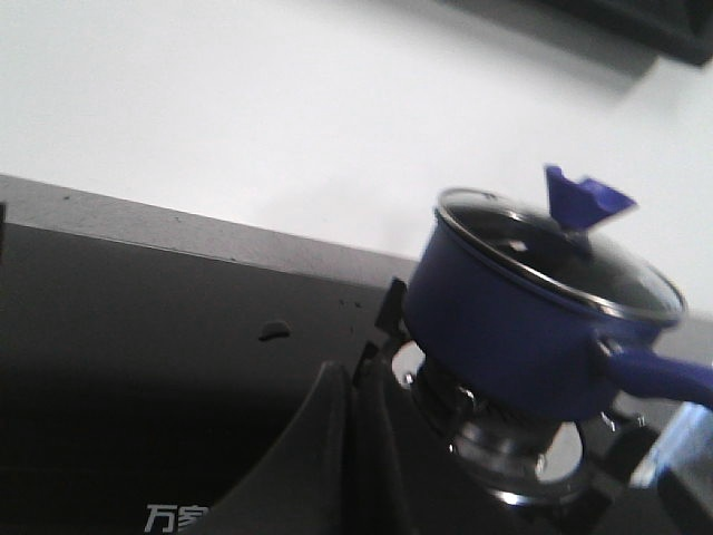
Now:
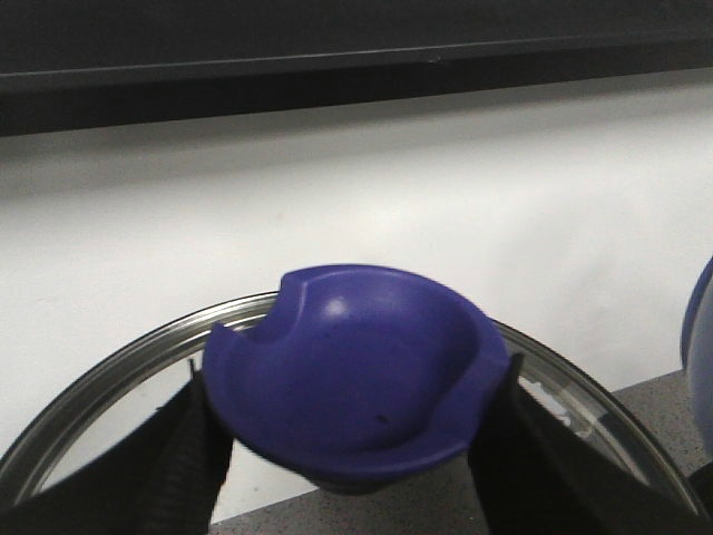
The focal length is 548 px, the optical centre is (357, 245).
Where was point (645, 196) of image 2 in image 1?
[549, 118]
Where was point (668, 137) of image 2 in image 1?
[576, 80]
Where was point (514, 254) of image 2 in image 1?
[448, 116]
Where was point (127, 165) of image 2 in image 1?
out of view
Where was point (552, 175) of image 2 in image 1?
[490, 69]
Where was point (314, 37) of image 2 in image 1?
out of view
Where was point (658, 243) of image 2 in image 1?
[550, 161]
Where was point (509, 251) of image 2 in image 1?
[446, 112]
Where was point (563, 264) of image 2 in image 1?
[479, 142]
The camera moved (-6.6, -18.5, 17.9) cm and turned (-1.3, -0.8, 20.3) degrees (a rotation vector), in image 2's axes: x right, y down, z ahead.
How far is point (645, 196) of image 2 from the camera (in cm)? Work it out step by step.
Match in image 1: (549, 118)
Lens distortion: small
With the camera's turn undone = (549, 118) rotated by (1.3, 0.8, -20.3) degrees = (500, 44)
Disparity in y = 44 - 196 = -152 px
Pixels from centre = 44 - 245 = -201 px
Depth = (focal length * move down - pixels from centre * move ahead) / disparity = (548 * (-18.5) - (-201) * 17.9) / (-152) = (-10138 - (-3597.9)) / (-152) = -6540.1 / (-152) = 43.0 cm
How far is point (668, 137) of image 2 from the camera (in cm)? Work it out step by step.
Match in image 1: (576, 80)
Lens distortion: small
With the camera's turn undone = (576, 80) rotated by (1.3, 0.8, -20.3) degrees = (513, -2)
Disparity in x = 513 - 668 = -155 px
Pixels from centre = 513 - 357 = 156 px
Depth = (focal length * move right - pixels from centre * move ahead) / disparity = (548 * (-6.6) - 156 * 17.9) / (-155) = (-3616.8 - 2792.4) / (-155) = -6409.2 / (-155) = 41.3 cm
